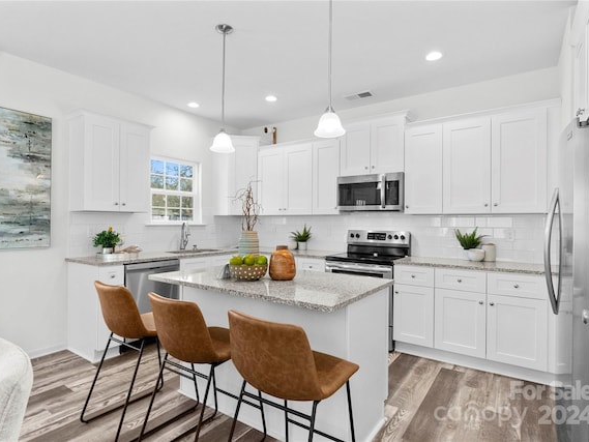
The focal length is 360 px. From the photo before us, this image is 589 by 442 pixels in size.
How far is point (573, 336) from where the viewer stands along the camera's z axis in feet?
5.21

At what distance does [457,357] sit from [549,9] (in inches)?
112

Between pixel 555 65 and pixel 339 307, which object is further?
pixel 555 65

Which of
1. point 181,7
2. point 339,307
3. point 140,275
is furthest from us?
point 140,275

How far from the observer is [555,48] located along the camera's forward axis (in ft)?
10.1

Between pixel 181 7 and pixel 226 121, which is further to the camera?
pixel 226 121

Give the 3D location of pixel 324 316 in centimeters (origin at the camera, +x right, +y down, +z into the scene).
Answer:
(16, 52, 194)

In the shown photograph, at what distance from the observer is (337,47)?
9.97 feet

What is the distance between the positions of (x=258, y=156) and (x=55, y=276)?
9.44 feet

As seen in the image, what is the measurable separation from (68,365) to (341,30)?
12.0ft

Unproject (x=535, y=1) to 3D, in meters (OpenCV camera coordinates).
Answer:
(1.61, -1.47, 2.43)

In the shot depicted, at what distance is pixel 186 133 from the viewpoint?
4.79m

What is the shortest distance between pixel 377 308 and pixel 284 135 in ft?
12.1

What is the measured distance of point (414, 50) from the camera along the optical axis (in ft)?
10.2

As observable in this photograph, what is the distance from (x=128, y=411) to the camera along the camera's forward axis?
2.38m

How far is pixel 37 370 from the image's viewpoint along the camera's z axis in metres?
3.01

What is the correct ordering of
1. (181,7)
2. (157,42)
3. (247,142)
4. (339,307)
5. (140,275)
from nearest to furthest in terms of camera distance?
(339,307) → (181,7) → (157,42) → (140,275) → (247,142)

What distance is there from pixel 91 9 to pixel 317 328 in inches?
104

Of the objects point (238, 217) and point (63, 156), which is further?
point (238, 217)

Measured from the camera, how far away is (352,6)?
8.16ft

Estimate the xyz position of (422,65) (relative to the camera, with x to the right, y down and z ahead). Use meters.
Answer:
(1.20, -1.46, 3.40)

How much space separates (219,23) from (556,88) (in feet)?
10.3

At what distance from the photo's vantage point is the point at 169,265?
3.78 meters
